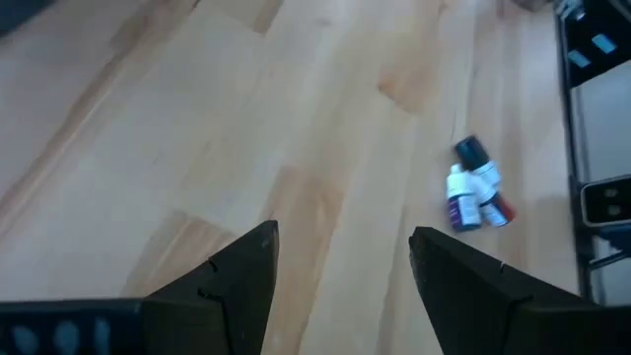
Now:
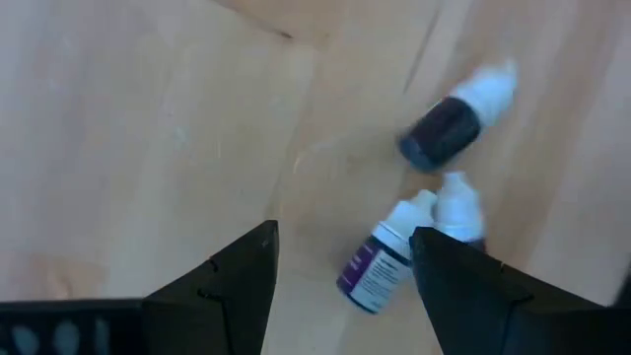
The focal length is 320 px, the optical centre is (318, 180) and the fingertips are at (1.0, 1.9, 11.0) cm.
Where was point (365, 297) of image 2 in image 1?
[468, 219]
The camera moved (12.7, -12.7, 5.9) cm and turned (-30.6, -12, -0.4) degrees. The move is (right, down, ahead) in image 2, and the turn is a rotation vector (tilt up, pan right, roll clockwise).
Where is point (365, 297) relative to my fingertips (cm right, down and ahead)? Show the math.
Match in image 1: (468, 219)
Lens distortion: small
Corrected for the turn = (468, 219) rotated by (30.6, 12, 0.4) degrees = (581, 33)
Disparity in y = 33 − 297 = -264 px
Pixels from centre = 33 − 180 = -147 px
Depth = (focal length × move down − pixels from centre × move ahead) / disparity = (320 × (-12.7) − (-147) × 5.9) / (-264) = (-4064 − (-867.3)) / (-264) = -3196.7 / (-264) = 12.1 cm
Right of the camera = (x − centre x) × depth / focal length = (365 − 318) × 12.1 / 320 = 1.8 cm
Down from the camera = (y − centre y) × depth / focal length = (297 − 180) × 12.1 / 320 = 4.4 cm
From the fingertips = (right, down, depth) − fingertips = (1.8, 4.4, 12.1) − (1.0, 1.9, 11.0) = (0.8, 2.5, 1.1) cm
Would the fingertips close on that exact spot? no
